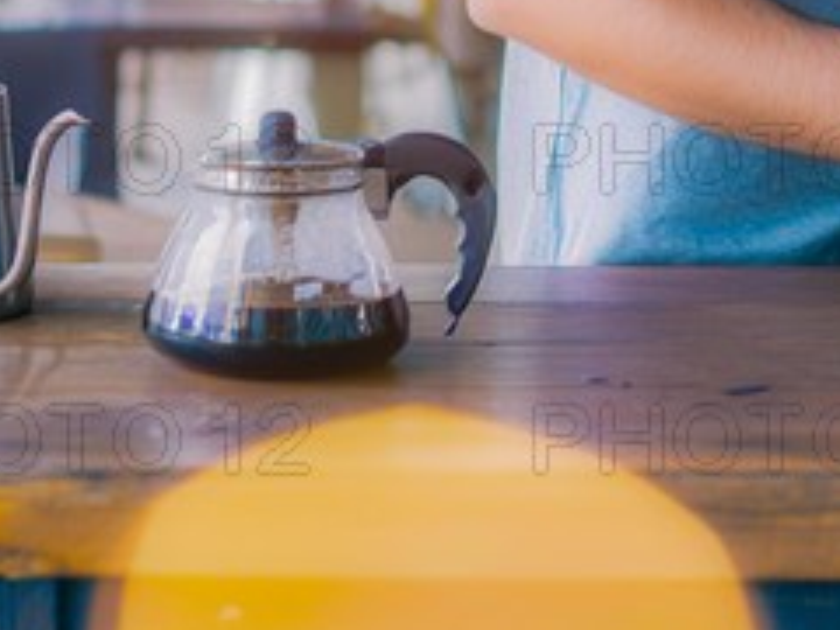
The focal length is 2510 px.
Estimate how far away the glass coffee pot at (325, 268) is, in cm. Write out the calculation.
Edge pixels: (164, 243), (493, 243)
Real size ~ 22.5 cm
Size in the image = 493 - 164 = 329 px
Depth = focal length * real size / size in the image = 2510 * 22.5 / 329 = 171.7 cm
